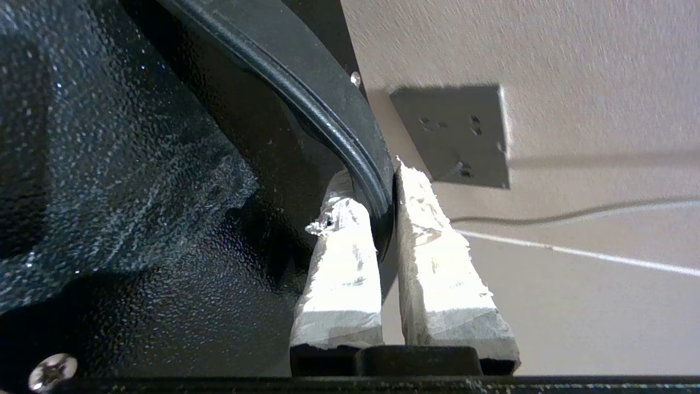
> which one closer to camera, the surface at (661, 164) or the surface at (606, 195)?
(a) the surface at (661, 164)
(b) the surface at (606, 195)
a
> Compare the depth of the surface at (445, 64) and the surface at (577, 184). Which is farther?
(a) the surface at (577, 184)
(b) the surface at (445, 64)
a
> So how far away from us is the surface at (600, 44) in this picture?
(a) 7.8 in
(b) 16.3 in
a
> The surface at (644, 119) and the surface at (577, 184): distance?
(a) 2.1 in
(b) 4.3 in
b
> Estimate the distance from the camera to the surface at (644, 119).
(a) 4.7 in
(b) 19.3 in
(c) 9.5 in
c
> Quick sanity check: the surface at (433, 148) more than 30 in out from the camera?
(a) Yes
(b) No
b
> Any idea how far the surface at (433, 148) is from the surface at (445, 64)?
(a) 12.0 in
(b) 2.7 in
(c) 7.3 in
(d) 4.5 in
d
